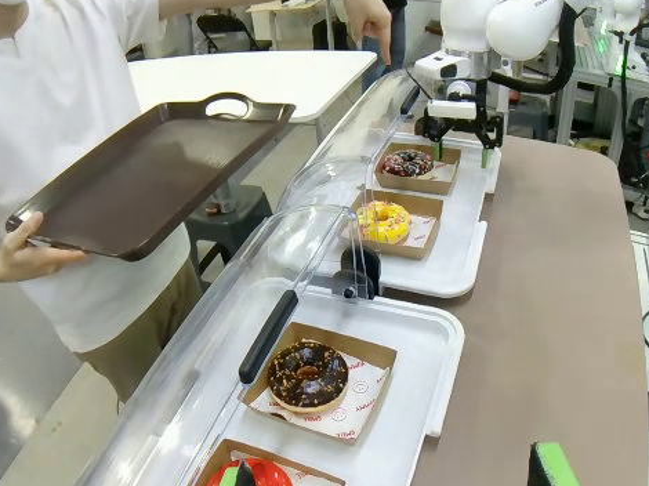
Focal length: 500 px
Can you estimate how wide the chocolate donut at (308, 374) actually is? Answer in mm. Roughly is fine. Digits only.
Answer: 91
